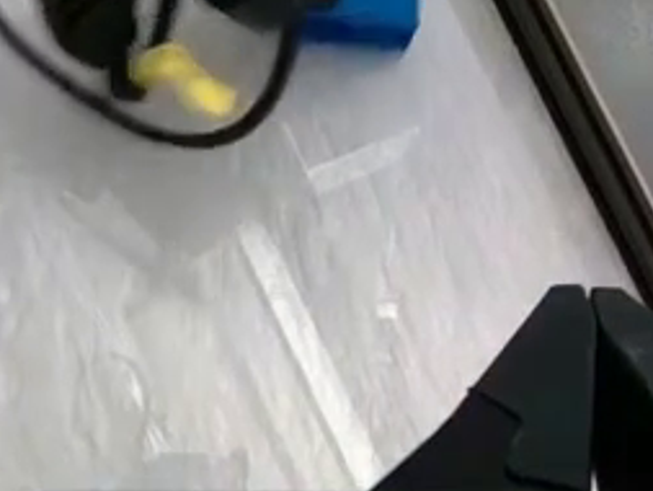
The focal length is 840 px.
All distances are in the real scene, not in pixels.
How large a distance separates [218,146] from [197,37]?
58mm

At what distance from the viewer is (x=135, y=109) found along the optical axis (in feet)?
1.367

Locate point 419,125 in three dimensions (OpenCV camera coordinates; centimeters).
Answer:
(5.0, -6.3, 44.0)

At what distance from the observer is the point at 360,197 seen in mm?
424

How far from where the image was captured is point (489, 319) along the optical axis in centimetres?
41.8

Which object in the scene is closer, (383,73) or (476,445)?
(476,445)

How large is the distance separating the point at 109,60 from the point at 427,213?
16.5cm

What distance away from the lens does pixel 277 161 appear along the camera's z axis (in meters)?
0.422

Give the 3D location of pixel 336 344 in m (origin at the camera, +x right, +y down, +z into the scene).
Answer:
(0.007, 0.046, 0.404)

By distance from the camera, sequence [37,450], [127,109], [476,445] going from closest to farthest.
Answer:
[476,445] < [37,450] < [127,109]

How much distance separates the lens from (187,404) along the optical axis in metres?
0.387

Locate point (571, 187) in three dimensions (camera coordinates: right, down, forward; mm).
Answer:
(135, -32, 445)

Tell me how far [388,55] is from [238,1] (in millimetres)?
161

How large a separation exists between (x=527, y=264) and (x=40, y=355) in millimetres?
229

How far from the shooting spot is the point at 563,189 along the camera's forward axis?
443 millimetres

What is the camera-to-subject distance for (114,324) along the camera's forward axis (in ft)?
1.284

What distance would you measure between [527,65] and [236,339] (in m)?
0.218

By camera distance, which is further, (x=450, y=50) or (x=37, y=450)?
(x=450, y=50)

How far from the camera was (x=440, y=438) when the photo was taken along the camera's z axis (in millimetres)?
67

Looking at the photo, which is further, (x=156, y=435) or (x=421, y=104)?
(x=421, y=104)

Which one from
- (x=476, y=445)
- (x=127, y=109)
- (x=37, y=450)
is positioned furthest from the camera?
(x=127, y=109)

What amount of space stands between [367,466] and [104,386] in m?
0.119

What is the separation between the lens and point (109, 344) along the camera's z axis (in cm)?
38.9
